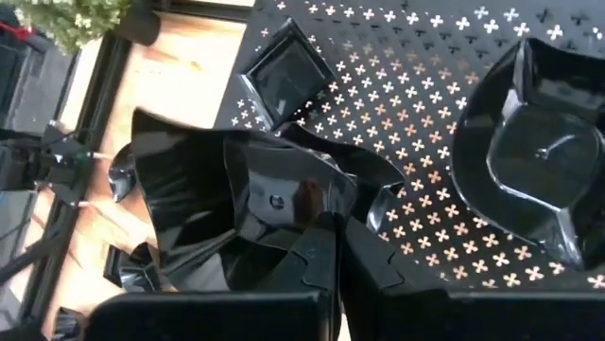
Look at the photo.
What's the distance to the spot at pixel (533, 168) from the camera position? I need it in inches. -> 6.4
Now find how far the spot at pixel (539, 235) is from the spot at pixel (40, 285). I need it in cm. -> 88.0
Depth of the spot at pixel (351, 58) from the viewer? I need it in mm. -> 222
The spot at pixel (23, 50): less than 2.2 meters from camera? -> nope
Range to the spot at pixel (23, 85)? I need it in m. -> 2.769
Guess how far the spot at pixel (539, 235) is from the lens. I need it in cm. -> 14.5
